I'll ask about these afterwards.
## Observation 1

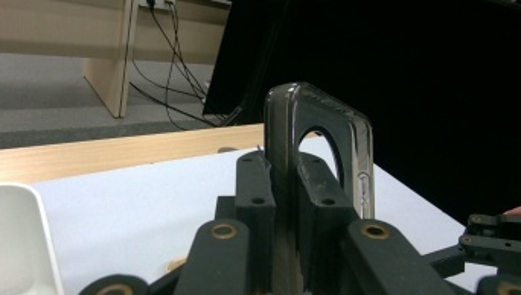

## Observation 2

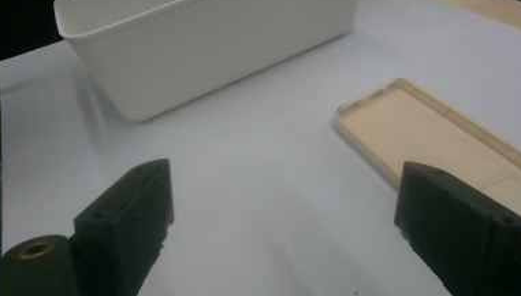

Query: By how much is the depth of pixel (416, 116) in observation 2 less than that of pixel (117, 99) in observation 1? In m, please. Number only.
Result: 1.46
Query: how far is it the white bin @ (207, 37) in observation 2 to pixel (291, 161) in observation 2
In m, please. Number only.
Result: 0.12
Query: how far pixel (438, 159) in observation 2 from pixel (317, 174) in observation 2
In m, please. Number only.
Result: 0.09
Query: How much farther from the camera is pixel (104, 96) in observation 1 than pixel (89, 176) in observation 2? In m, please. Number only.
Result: 1.57
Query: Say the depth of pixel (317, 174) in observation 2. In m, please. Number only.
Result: 0.22
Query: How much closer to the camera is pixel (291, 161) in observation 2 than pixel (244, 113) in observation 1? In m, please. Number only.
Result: 1.37
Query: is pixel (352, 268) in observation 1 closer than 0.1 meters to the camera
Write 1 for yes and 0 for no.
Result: 1
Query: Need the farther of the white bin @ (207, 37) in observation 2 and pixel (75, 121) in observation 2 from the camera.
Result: pixel (75, 121) in observation 2
